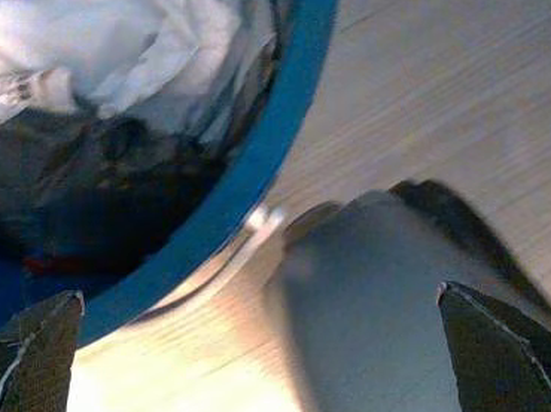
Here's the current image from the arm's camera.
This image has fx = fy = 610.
I need to know: is the surface at column 277, row 130 over 74 millimeters from the camera?
=> yes
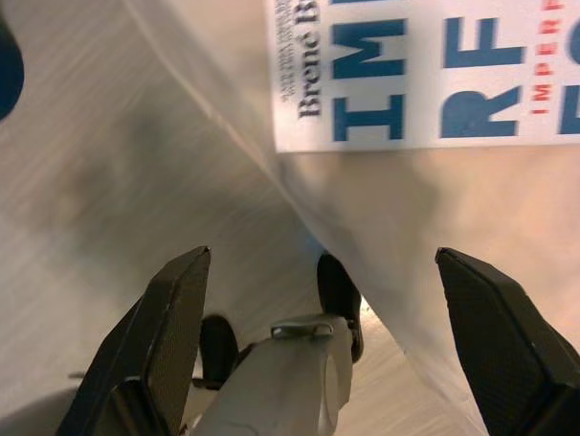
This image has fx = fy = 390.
I need to know: is the surface at column 478, row 323 over 36 millimeters from the camera?
=> yes
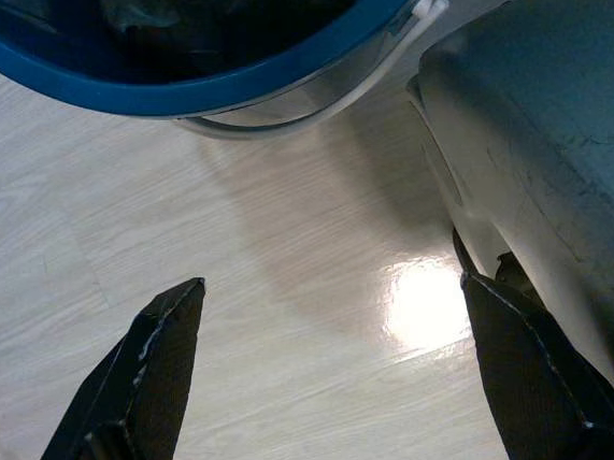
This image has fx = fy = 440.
I need to know: is the surface at column 91, row 412 over 34 millimeters from the camera?
=> yes
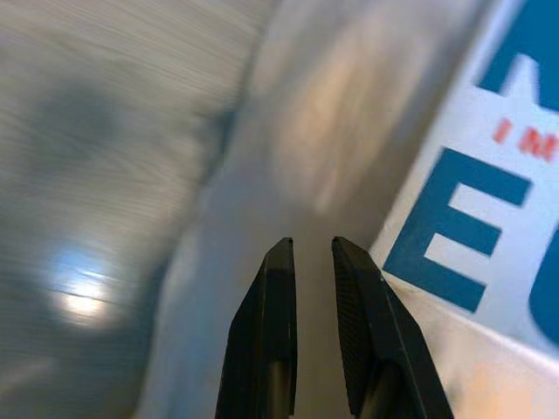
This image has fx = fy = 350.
I need to know: is the surface at column 279, row 379 over 40 millimeters from the camera?
=> yes
